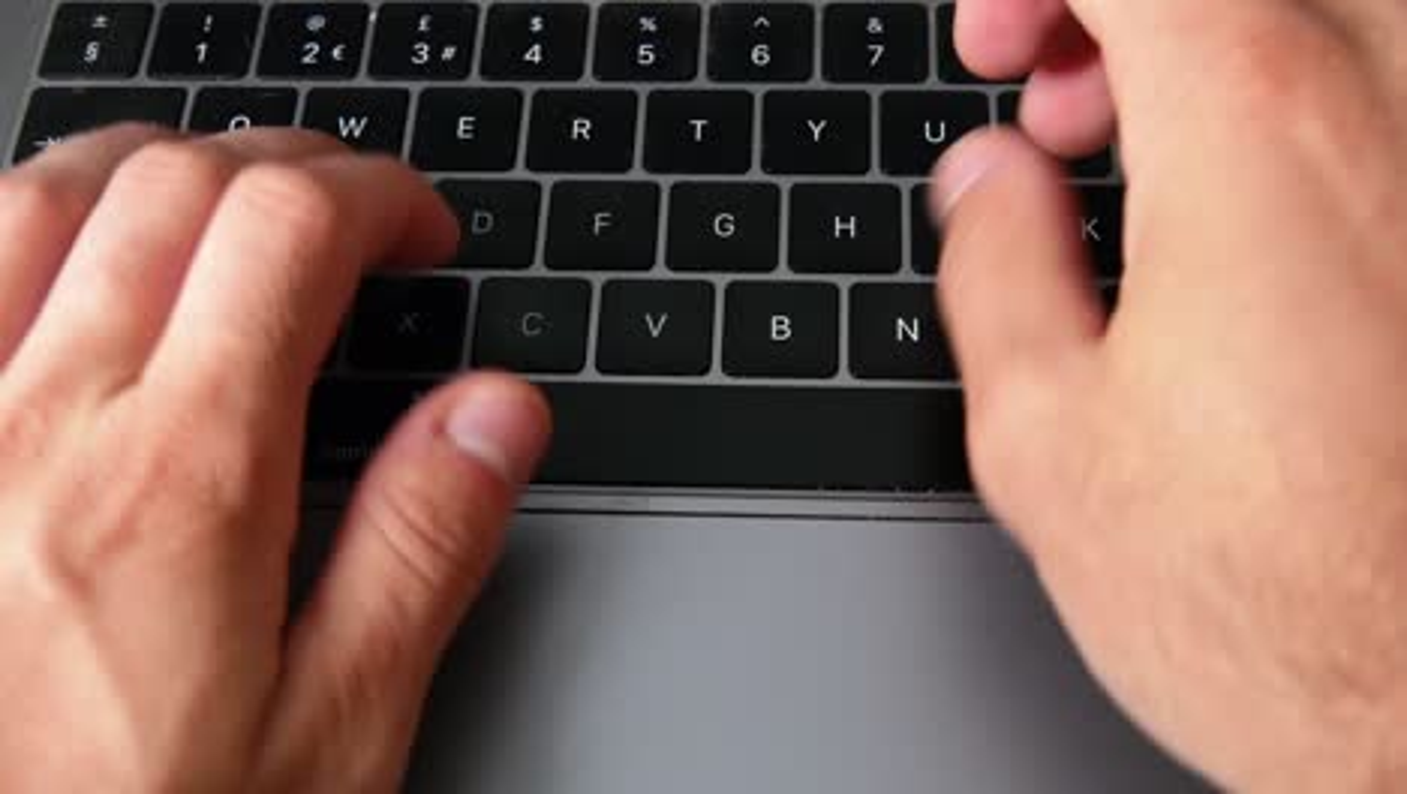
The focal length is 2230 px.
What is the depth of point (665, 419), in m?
0.35
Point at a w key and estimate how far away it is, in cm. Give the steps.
Location: (359, 115)
Endpoints: (305, 109), (404, 124)
Size in pixels = √((404 - 305)² + (124 - 109)²) = 100 px
Real size ≈ 1.7 cm
Depth = focal length × real size / size in pixels = 2230 × 1.7 / 100 = 37.9 cm
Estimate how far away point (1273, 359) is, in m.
0.28
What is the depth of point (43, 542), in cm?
30.7
